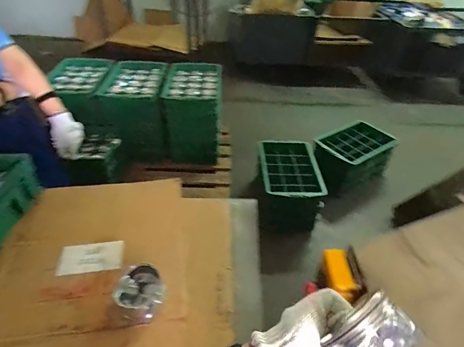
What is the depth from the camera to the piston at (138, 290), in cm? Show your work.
Edges: (140, 264), (140, 324)
Physical size across the line of sight ≈ 10.7 cm
Apparent size = 324 - 264 = 60 px
Focal length ≈ 310 px
Depth = focal length · physical size / apparent size = 310 · 10.7 / 60 = 55.3 cm
